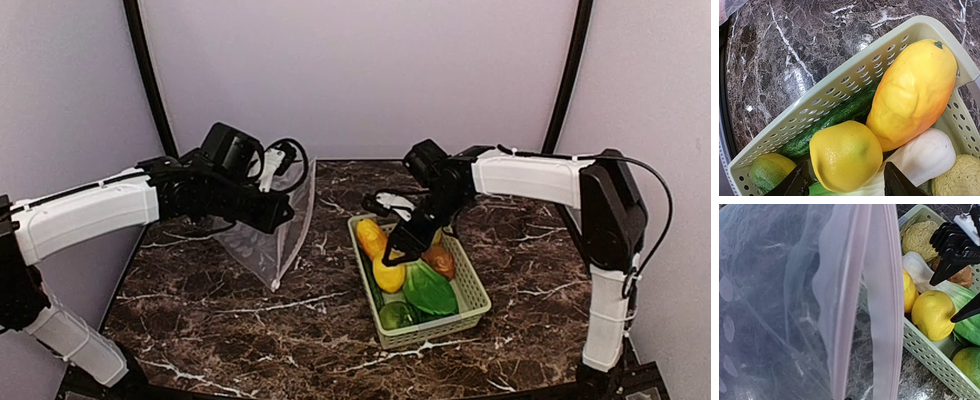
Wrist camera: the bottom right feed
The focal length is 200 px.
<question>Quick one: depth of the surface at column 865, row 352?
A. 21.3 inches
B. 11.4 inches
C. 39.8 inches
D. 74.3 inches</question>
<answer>B. 11.4 inches</answer>
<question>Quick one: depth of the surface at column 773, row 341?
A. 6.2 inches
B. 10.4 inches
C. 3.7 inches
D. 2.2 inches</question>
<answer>B. 10.4 inches</answer>
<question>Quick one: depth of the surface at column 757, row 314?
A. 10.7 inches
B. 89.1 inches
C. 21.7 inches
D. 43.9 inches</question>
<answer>A. 10.7 inches</answer>
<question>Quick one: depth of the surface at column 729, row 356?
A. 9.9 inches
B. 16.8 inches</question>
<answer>A. 9.9 inches</answer>
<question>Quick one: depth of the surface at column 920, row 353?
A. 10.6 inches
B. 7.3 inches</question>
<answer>A. 10.6 inches</answer>
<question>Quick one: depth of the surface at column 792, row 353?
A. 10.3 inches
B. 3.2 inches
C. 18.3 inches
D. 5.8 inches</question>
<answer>A. 10.3 inches</answer>
